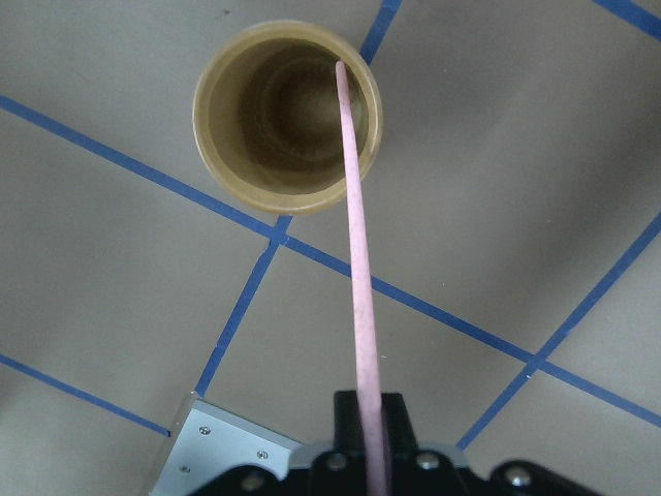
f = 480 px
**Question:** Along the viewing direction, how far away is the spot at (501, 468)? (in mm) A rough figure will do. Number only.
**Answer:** 109

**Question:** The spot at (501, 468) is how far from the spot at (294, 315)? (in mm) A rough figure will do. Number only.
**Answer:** 297

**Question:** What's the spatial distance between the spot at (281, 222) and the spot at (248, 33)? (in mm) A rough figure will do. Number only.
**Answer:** 174

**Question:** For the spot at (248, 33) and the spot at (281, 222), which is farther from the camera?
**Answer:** spot at (281, 222)

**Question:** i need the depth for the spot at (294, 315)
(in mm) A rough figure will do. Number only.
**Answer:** 398

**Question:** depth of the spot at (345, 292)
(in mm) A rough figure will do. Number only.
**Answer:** 384

